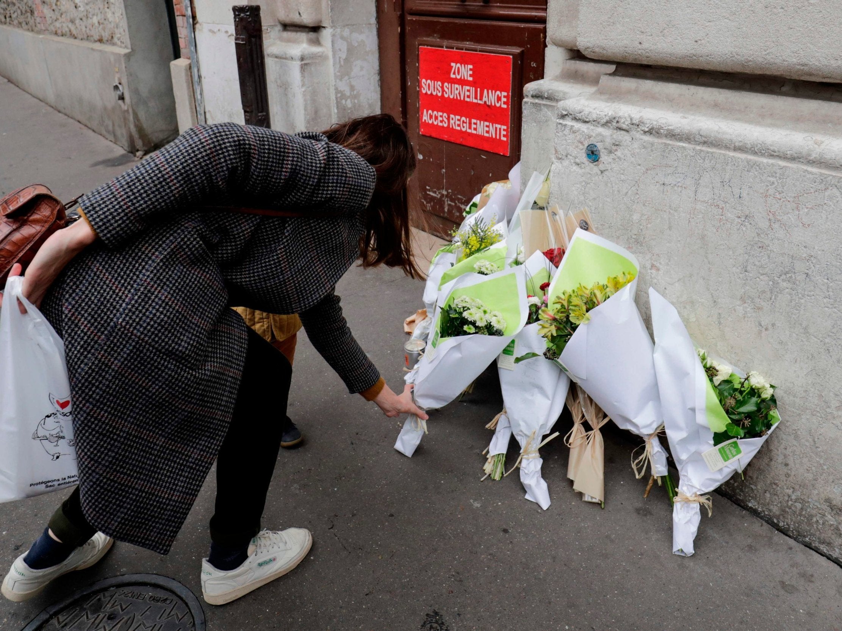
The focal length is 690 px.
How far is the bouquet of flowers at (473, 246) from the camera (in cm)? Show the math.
Opposite edges: (440, 284), (503, 223)
Physical size ≈ 36.2 cm
Size in the image = sqrt((503 - 440)^2 + (284 - 223)^2) = 88 px
Distance = focal length * physical size / size in the image = 690 * 36.2 / 88 = 283.8 cm
